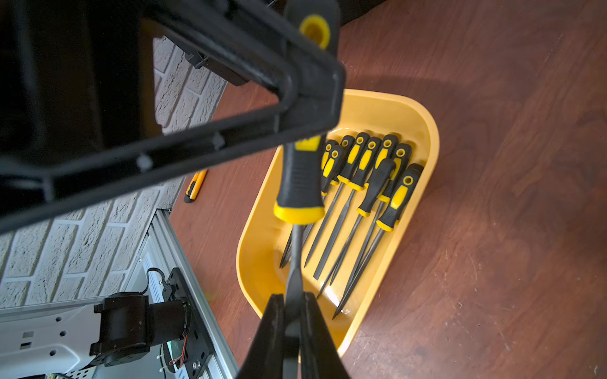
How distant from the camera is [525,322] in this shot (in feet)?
0.523

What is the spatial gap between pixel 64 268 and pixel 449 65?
851 mm

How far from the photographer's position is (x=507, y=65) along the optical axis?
0.196 metres

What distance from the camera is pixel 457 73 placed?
0.220 metres

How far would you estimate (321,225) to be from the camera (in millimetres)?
274

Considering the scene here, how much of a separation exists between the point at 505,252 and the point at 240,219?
1.139 feet

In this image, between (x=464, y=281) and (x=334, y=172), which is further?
(x=334, y=172)

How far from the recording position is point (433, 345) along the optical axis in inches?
7.40

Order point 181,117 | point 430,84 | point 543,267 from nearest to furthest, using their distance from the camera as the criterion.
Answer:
1. point 543,267
2. point 430,84
3. point 181,117

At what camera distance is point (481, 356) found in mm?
170

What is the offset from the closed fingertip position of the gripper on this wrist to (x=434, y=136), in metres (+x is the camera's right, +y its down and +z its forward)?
(0.110, -0.087, 0.072)

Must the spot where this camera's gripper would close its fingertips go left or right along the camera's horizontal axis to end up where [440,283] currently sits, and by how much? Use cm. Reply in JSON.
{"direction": "right", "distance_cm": 13.4}

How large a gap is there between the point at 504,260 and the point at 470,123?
4.59 inches

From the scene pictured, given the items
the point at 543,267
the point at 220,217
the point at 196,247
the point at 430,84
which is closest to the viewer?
the point at 543,267

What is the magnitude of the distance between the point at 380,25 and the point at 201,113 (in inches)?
19.05

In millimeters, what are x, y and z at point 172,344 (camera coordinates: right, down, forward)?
(-236, 288, 415)

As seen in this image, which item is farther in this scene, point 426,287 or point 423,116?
point 426,287

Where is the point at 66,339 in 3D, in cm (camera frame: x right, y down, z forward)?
(-30.4, 19.1, 28.4)

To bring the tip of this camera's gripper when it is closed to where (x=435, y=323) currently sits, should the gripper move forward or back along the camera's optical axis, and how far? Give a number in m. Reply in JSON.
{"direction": "forward", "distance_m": 0.095}

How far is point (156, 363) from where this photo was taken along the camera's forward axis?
44.4cm

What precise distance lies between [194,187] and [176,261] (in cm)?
16.5

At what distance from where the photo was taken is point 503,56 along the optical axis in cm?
19.9

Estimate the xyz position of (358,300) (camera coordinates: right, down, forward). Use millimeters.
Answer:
(71, 116, 233)

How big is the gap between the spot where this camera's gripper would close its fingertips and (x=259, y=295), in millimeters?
176

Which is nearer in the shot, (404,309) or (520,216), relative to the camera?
(520,216)

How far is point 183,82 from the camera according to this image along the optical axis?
0.540 metres

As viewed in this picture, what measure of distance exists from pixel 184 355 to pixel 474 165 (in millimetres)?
508
